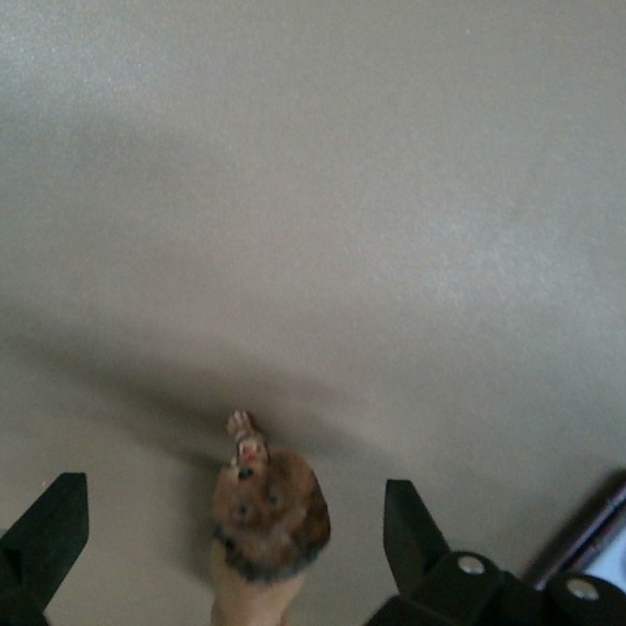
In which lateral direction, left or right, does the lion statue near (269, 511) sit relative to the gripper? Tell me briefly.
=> Aligning the TCP with the lion statue near (269, 511) requires a shift to the right.
